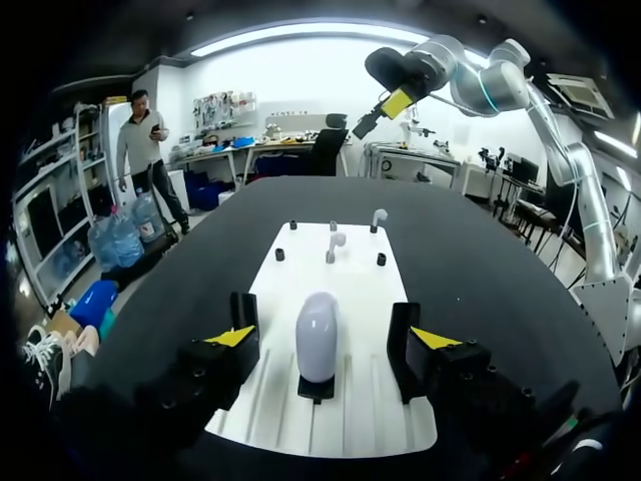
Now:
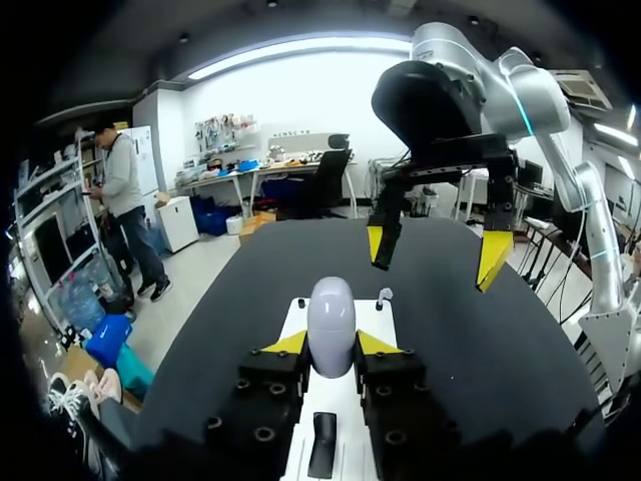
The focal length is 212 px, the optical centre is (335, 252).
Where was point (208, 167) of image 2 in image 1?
[204, 143]
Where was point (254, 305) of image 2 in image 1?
[243, 231]
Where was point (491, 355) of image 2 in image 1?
[493, 287]
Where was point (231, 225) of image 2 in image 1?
[223, 200]
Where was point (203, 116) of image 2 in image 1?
[203, 93]
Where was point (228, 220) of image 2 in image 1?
[221, 195]
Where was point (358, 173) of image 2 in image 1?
[352, 155]
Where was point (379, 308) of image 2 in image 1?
[373, 230]
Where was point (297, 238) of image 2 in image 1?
[291, 187]
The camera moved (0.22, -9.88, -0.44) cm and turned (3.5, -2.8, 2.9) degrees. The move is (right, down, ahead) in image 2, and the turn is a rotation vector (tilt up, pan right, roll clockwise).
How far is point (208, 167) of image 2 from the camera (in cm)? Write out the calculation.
Same point in image 1: (204, 143)
Lens distortion: too large to triangulate
Estimated depth ≈ 270.5 cm
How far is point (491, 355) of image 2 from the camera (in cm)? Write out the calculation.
Same point in image 1: (493, 287)
Lens distortion: too large to triangulate
Estimated depth ≈ 21.5 cm
